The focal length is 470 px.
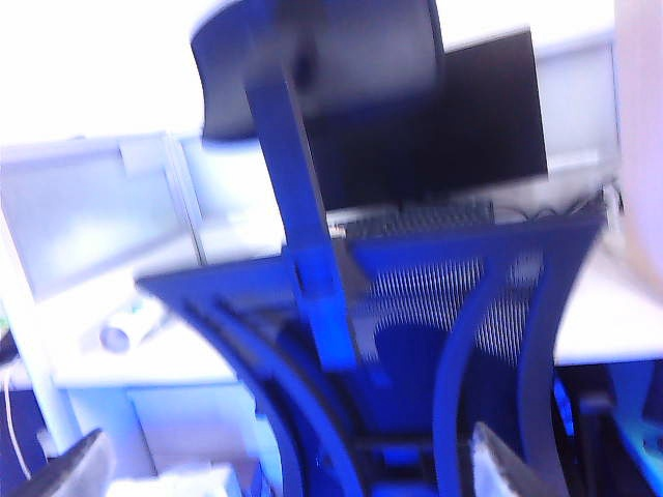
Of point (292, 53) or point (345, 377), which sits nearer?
point (292, 53)

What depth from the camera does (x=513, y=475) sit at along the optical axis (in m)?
0.081

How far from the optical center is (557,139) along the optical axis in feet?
3.812

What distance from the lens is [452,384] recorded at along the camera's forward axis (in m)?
0.510

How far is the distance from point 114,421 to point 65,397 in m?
0.145

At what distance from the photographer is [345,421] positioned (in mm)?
612

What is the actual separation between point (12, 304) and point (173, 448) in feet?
1.617

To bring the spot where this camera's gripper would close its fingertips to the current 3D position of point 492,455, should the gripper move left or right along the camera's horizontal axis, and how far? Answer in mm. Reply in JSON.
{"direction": "right", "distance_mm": 37}

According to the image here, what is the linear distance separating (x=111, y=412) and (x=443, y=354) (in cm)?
86.8

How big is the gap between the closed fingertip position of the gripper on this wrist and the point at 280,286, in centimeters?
38.9

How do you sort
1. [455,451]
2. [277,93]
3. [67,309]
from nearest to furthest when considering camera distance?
[277,93] → [455,451] → [67,309]

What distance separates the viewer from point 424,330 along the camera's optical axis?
20.02 inches

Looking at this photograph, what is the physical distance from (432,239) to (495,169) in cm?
77.0

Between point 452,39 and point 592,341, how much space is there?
83.1 cm

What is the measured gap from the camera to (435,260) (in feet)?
1.456

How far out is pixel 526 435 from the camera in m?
0.563

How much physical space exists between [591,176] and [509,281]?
85.3cm

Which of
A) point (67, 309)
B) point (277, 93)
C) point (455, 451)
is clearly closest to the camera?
point (277, 93)

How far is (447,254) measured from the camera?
1.436ft

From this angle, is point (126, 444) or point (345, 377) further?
point (126, 444)

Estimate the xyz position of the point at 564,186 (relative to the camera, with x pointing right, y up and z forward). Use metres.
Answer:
(0.563, 0.149, 1.175)

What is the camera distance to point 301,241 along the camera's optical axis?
0.411 metres

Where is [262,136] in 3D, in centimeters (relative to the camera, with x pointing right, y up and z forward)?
(-6.2, 9.2, 38.9)

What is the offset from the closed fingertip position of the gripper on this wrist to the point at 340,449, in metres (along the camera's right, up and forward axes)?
(0.013, -0.220, 0.503)

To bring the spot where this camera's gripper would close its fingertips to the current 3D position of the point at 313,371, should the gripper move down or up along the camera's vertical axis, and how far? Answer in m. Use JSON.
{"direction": "down", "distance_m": 0.117}

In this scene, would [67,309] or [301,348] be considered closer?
[301,348]

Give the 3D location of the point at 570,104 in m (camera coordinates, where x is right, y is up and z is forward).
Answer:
(0.557, 0.343, 1.134)
